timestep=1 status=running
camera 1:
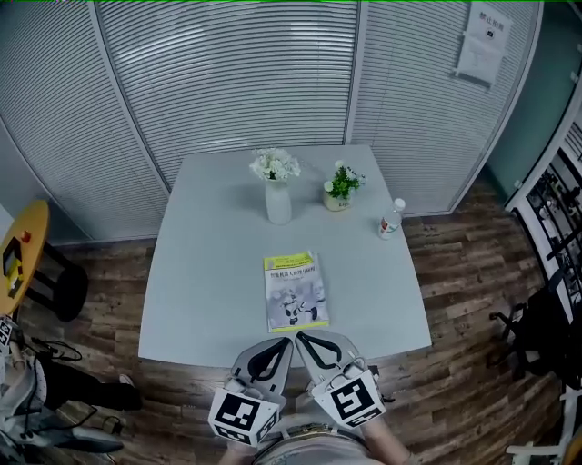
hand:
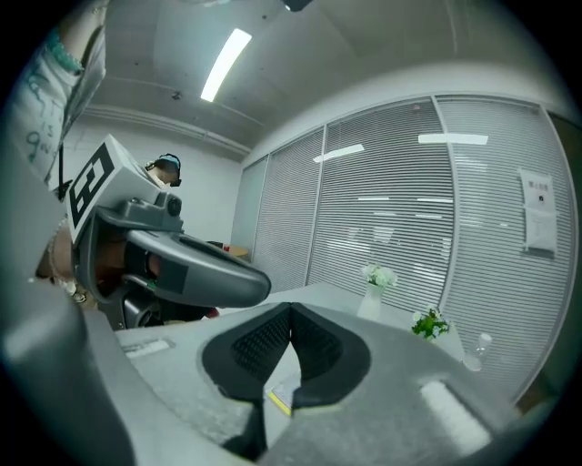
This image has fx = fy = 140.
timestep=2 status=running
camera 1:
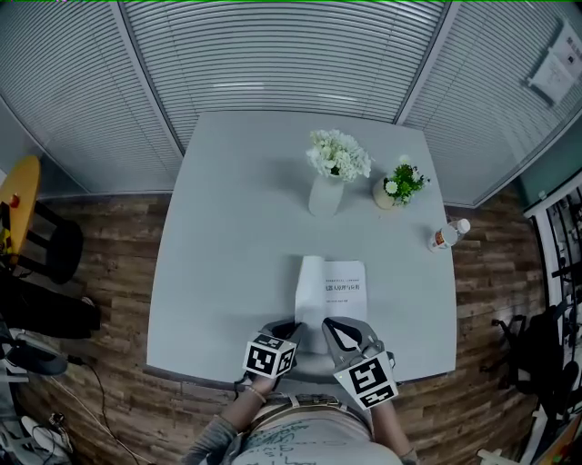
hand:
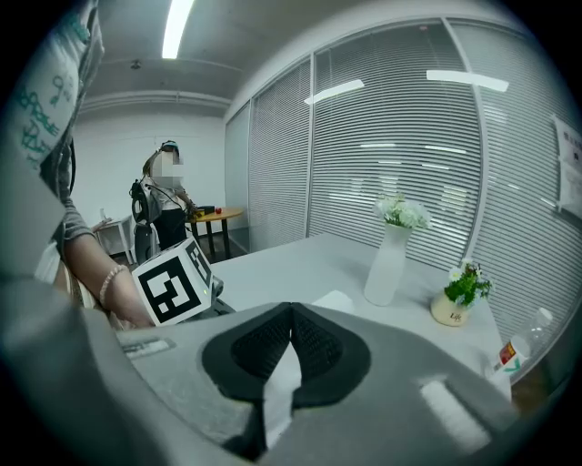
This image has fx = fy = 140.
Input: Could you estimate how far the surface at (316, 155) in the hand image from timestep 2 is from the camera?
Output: Roughly 994 millimeters
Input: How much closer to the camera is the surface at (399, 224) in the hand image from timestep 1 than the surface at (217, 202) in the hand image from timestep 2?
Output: 1786 millimeters
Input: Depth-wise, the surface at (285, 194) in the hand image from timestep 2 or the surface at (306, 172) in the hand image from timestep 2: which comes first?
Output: The surface at (306, 172) in the hand image from timestep 2
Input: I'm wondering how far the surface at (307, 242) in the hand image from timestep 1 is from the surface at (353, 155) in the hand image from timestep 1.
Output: Roughly 949 millimeters
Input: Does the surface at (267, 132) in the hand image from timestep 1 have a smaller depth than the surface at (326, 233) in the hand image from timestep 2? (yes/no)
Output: No
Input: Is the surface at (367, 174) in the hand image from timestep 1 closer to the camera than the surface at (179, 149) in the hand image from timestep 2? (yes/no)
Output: Yes
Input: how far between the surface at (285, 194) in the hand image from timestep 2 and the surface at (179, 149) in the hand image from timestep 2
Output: Roughly 2476 millimeters
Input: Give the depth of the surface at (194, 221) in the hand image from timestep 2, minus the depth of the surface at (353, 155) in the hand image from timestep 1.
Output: 208 millimeters
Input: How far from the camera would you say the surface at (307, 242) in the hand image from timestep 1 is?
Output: Roughly 1395 millimeters
